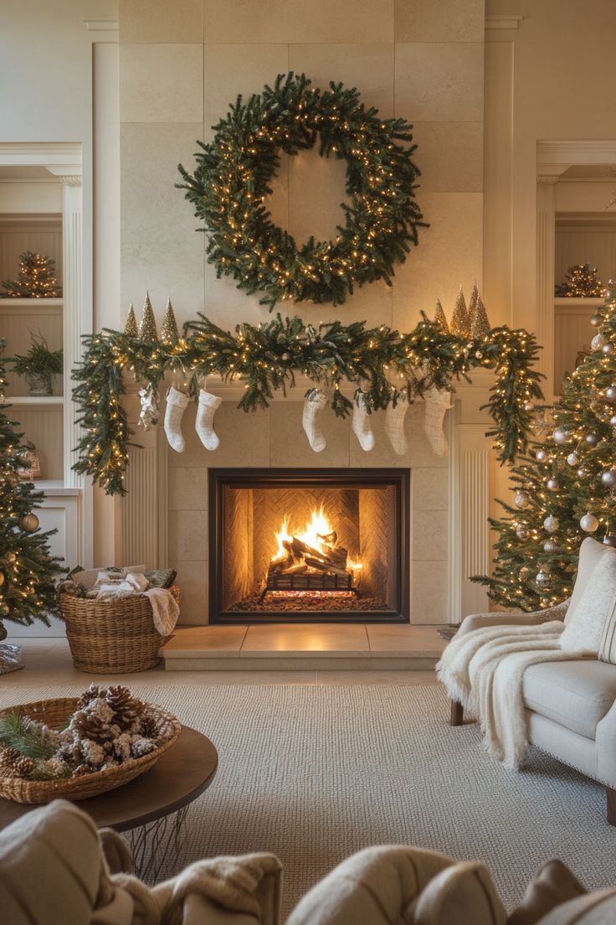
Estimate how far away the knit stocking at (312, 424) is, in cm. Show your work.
Endpoints: (314, 388), (313, 452)
Real span ≈ 35.0 cm
Apparent span = sqrt((314 - 313)^2 + (452 - 388)^2) = 64 px
Focal length ≈ 870 px
Depth = focal length * real span / apparent span = 870 * 35.0 / 64 = 475.8 cm
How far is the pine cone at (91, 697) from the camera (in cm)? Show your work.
Endpoints: (79, 699), (106, 688)
Real span ≈ 8.3 cm
Apparent span = sqrt((106 - 79)^2 + (699 - 688)^2) = 29 px
Depth = focal length * real span / apparent span = 870 * 8.3 / 29 = 249.0 cm
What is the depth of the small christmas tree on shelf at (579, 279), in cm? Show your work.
Endpoints: (554, 287), (604, 287)
Real span ≈ 30.8 cm
Apparent span = 604 - 554 = 50 px
Depth = focal length * real span / apparent span = 870 * 30.8 / 50 = 535.9 cm
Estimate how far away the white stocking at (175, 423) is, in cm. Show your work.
Endpoints: (178, 390), (173, 450)
Real span ≈ 33.7 cm
Apparent span = sqrt((178 - 173)^2 + (450 - 390)^2) = 60 px
Depth = focal length * real span / apparent span = 870 * 33.7 / 60 = 488.7 cm
